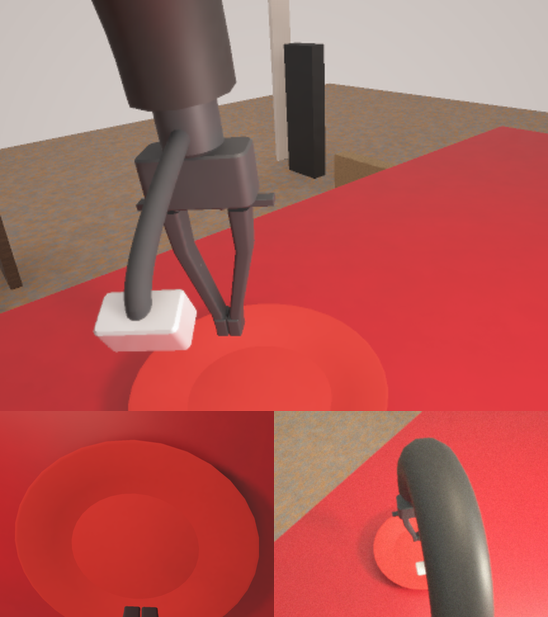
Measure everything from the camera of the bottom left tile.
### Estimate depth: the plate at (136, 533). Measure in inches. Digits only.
9.1

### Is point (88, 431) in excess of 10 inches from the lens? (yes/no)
no

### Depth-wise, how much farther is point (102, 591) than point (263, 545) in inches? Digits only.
1.8

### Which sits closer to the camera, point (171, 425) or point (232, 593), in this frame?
point (171, 425)

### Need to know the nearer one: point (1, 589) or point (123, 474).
point (123, 474)

